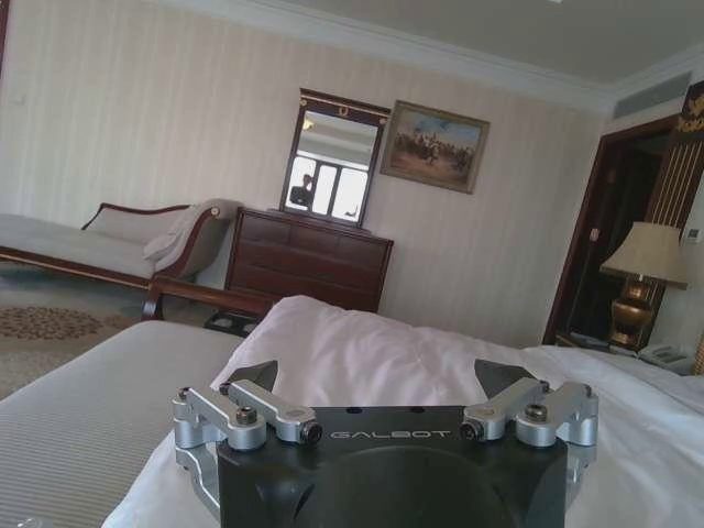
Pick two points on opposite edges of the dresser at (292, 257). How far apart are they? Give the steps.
Actual span ≈ 113.2 cm
Edges: (232, 246), (384, 275)
Span in pixels = √((384 − 232)² + (275 − 246)²) = 155 px
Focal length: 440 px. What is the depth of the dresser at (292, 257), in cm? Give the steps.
Distance from the camera = focal length × actual span ÷ span in pixels = 440 × 113.2 ÷ 155 = 321.3 cm
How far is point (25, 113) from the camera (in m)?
3.458
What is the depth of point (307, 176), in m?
3.577
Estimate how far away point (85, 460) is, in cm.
79.7
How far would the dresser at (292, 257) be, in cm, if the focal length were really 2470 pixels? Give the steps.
Distance from the camera = focal length × actual span ÷ span in pixels = 2470 × 113.2 ÷ 155 = 1803.9 cm
